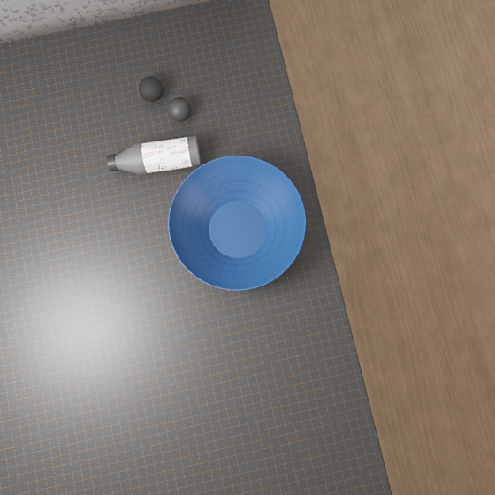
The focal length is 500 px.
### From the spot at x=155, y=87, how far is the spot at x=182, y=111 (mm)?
66

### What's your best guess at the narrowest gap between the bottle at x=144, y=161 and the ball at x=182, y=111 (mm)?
37

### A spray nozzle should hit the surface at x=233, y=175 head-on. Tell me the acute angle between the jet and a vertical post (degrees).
45

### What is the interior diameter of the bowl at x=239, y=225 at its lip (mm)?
223

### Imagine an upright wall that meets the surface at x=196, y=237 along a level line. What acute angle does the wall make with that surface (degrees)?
47

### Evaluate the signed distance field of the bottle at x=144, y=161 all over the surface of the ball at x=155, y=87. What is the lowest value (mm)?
82

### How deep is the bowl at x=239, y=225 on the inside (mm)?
61

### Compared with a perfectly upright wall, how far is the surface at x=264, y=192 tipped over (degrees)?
47

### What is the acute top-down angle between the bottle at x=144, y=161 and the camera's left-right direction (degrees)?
8

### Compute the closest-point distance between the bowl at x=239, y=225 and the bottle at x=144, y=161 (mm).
30

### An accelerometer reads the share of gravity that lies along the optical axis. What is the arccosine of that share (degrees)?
10

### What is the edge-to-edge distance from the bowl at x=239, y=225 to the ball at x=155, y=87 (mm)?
170

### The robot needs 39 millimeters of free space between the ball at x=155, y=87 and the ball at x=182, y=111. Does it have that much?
No.

